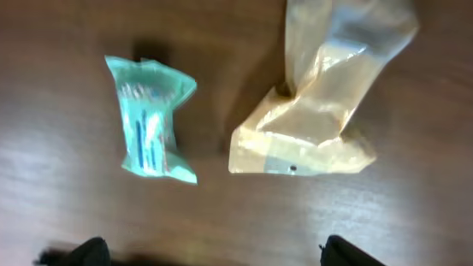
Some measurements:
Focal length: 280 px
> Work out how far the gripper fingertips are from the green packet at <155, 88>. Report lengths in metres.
About 0.183 m.
